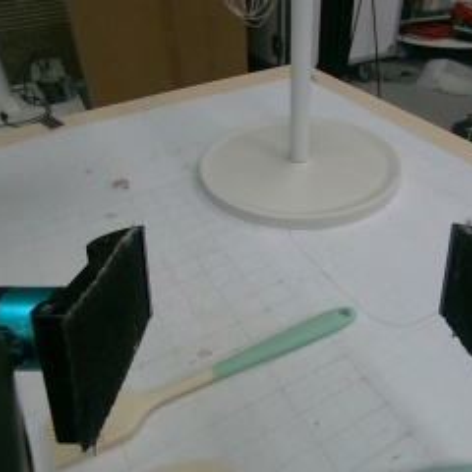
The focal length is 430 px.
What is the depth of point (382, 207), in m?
0.395
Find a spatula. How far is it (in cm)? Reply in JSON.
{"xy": [134, 406], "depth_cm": 24.7}
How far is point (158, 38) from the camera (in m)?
1.798
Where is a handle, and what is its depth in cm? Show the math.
Location: (325, 323)
Endpoints: (213, 373), (353, 311)
Apparent size = sqrt((353 - 213)**2 + (373 - 311)**2) = 153 px
True size ~ 10.5 cm
Distance from the camera = focal length * true size / apparent size = 430 * 10.5 / 153 = 29.5 cm
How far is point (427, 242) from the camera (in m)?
0.355
